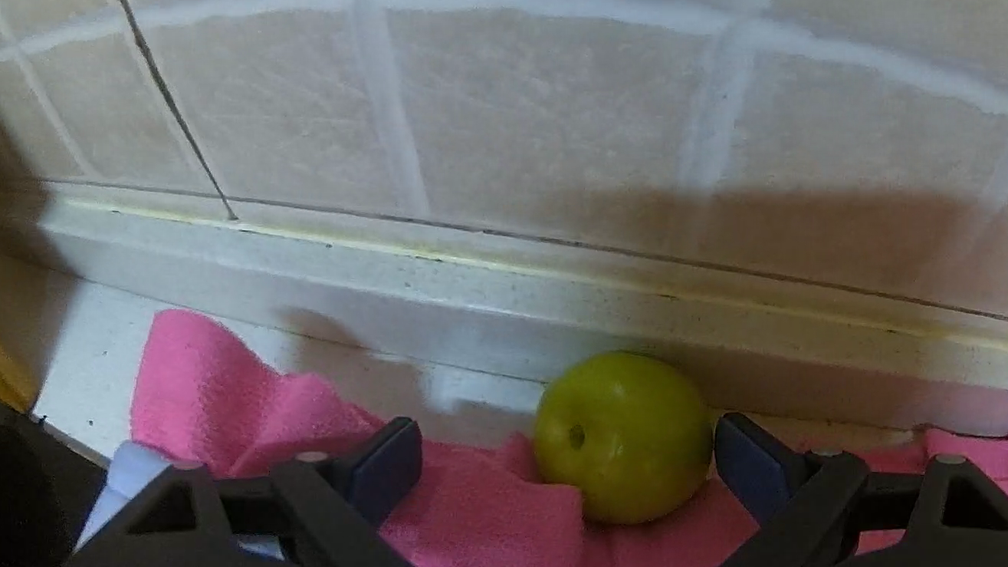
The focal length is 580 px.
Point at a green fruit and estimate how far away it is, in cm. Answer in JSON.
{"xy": [622, 427], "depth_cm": 13.5}
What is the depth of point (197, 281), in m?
0.18
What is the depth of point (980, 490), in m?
0.07
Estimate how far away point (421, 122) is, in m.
0.12
